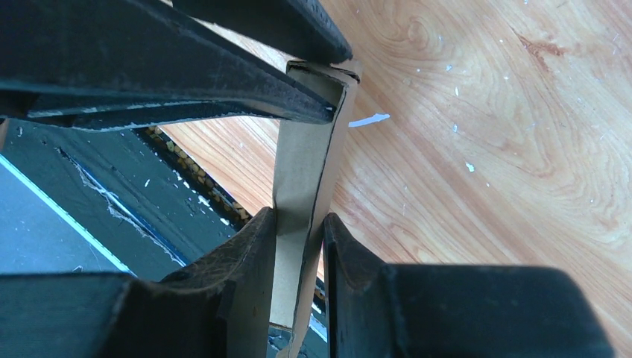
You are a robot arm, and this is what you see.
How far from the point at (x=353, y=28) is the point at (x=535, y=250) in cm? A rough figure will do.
~18 cm
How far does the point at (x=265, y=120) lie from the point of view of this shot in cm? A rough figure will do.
~22 cm
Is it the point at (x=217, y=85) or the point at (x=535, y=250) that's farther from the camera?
The point at (x=535, y=250)
